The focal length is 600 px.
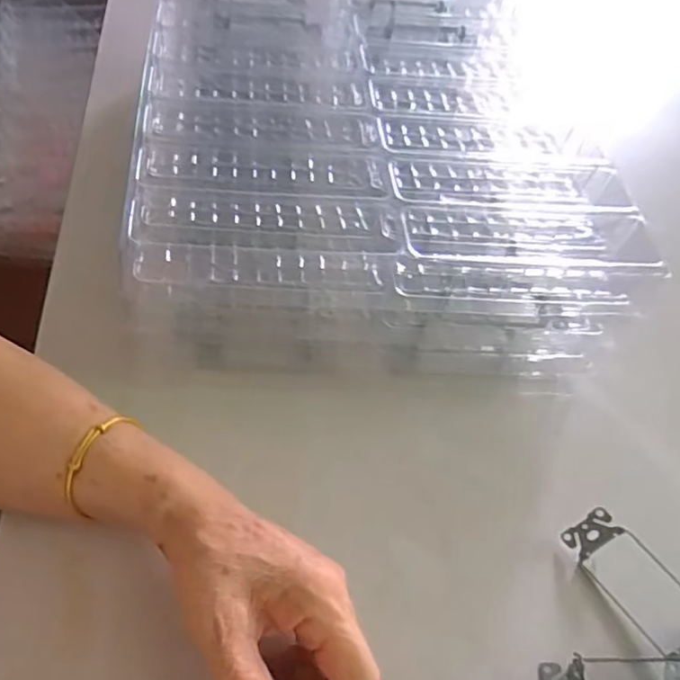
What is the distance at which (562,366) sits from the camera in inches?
18.55

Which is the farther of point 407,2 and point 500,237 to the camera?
point 407,2

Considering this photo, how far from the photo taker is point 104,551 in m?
0.34

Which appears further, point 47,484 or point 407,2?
point 407,2

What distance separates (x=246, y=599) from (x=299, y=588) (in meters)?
0.03

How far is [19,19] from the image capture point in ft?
3.00

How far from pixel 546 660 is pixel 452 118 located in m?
0.40

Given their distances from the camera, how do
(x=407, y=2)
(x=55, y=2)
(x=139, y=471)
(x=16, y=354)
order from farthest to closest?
(x=55, y=2)
(x=407, y=2)
(x=16, y=354)
(x=139, y=471)

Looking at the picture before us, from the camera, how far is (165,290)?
37.1 centimetres

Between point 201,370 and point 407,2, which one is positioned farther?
point 407,2

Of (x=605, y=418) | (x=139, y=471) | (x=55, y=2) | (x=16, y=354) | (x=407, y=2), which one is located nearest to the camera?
(x=139, y=471)

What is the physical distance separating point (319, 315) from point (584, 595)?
245mm

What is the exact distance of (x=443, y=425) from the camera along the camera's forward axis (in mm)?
456

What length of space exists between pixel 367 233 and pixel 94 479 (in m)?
0.24

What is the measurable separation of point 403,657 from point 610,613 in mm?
131

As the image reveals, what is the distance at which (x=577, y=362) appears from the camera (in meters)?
0.47

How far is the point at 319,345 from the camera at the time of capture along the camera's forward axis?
423mm

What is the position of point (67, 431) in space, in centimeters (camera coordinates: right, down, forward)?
(-15.5, 5.2, 32.0)

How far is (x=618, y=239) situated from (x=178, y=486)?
33.1cm

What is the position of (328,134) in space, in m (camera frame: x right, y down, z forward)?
(-0.012, -0.159, 0.493)

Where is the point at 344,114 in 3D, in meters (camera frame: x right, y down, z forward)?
(0.000, -0.172, 0.491)

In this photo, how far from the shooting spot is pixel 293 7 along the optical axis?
590mm

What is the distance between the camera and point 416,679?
340mm
